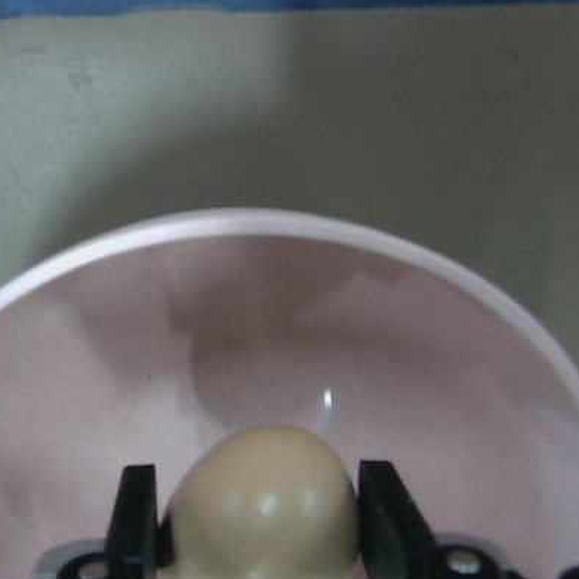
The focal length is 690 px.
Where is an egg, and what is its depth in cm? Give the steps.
Pixel: (262, 514)
Edges: (165, 519), (357, 519)
Size in pixels = 357 − 165 = 192 px
Actual size ≈ 4.1 cm
Distance = focal length × actual size / size in pixels = 690 × 4.1 / 192 = 14.7 cm
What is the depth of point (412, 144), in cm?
18.1
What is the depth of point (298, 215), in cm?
17.0
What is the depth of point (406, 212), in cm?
18.7
